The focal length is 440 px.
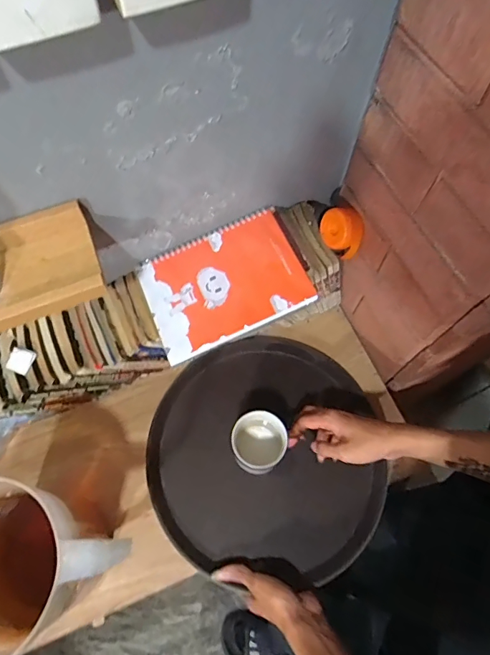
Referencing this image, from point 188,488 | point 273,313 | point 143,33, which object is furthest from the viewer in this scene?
point 188,488

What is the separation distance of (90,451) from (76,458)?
0.021 metres

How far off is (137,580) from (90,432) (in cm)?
20.3

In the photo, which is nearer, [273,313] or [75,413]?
[273,313]

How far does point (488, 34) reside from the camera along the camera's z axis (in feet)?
0.984

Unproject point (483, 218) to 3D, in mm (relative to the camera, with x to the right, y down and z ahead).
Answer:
(205, -95, 382)

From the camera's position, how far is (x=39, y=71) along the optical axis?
31.2 cm

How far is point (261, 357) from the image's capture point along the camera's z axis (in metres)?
0.697

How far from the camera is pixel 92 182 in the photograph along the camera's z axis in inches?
17.33

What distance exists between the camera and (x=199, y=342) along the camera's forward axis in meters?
0.561

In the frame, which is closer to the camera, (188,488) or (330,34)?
(330,34)

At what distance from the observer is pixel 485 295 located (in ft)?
1.396

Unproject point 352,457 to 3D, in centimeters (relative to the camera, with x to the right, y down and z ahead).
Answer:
(12.9, 15.5, 56.0)

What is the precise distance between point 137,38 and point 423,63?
0.242m

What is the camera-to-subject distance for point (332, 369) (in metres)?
0.708

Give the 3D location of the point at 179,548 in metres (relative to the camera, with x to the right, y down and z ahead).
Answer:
(-0.088, 0.287, 0.607)

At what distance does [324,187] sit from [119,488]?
52.1 cm

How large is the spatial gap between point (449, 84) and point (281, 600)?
1.838ft

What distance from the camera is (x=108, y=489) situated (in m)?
0.645

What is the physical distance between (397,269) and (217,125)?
279mm

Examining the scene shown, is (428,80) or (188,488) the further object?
(188,488)

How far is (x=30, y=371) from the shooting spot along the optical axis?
1.886ft

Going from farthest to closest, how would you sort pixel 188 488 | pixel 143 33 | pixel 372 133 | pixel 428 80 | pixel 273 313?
pixel 188 488, pixel 273 313, pixel 372 133, pixel 428 80, pixel 143 33
